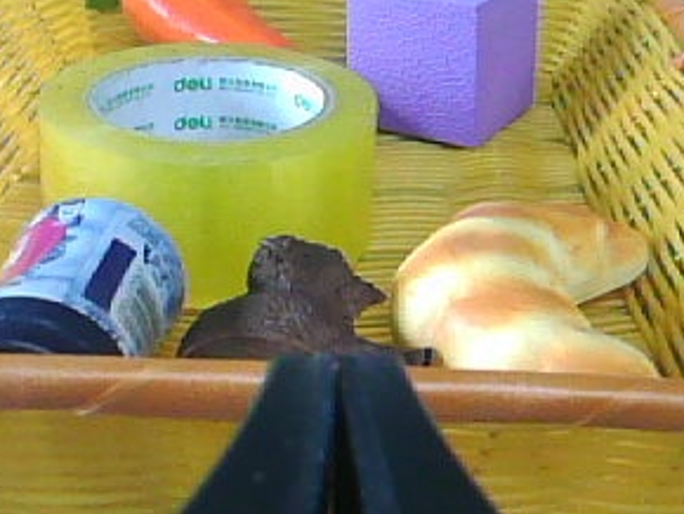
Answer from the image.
[INFO] lens-to-croissant at 515,286 distance: 0.303 meters
[INFO] sensor-to-surface at 421,347 distance: 0.307 meters
[INFO] camera proximity the surface at 274,78 vs the small jar at 67,286: the small jar at 67,286
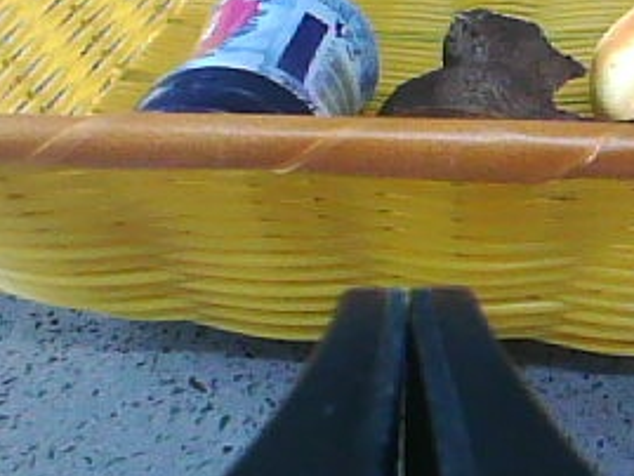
[INFO] lens-to-surface at 119,258 distance: 0.241 meters
[INFO] sensor-to-yellow basket at 366,154 distance: 0.198 meters
[INFO] camera proximity the surface at 133,140 vs the surface at 133,465: the surface at 133,140
